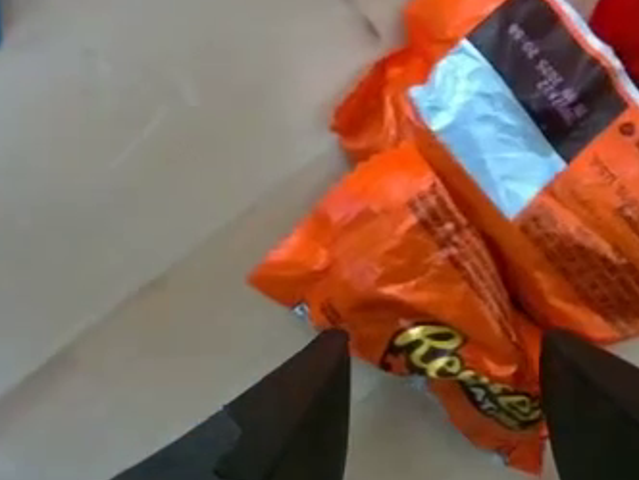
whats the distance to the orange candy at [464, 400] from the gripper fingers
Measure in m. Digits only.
0.011
